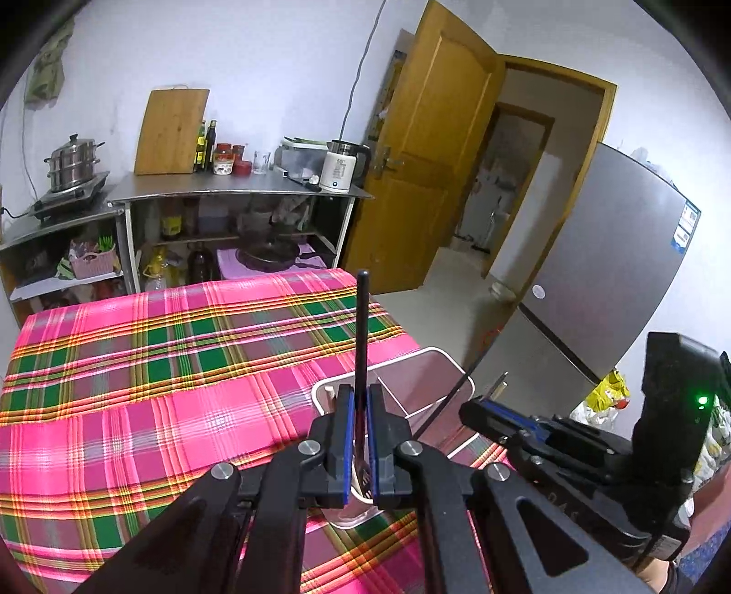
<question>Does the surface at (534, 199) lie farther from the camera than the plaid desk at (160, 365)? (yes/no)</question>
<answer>Yes</answer>
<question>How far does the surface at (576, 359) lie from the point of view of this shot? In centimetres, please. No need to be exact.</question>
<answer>About 84cm</answer>
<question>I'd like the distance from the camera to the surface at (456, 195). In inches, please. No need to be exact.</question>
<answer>About 70in</answer>
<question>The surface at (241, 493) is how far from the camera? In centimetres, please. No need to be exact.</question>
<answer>About 6cm</answer>
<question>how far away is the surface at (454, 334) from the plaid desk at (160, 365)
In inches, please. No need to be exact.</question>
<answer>About 72in</answer>
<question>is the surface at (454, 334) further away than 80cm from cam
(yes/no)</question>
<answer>Yes</answer>
